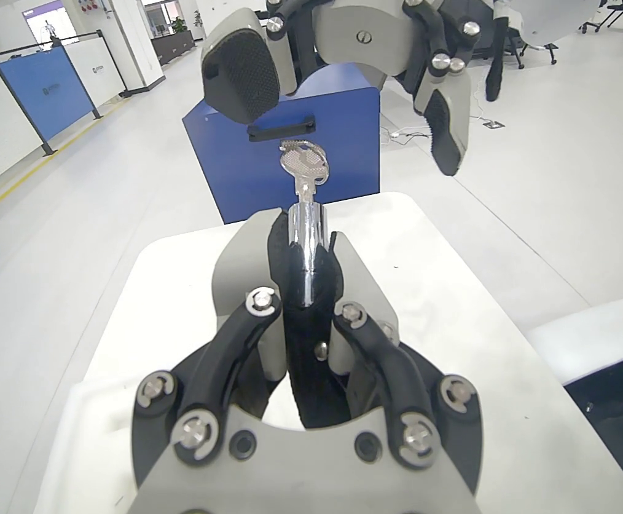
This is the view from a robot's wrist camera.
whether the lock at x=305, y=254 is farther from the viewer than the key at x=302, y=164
no
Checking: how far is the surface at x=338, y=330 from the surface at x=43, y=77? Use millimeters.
It comes to 5105 millimeters.
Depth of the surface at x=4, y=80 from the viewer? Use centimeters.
273.6 centimeters from the camera.
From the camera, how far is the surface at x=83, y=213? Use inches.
That's 81.6 inches.
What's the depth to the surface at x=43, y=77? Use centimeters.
323.4 centimeters, roughly.
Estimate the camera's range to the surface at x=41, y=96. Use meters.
I'd say 3.220 meters.
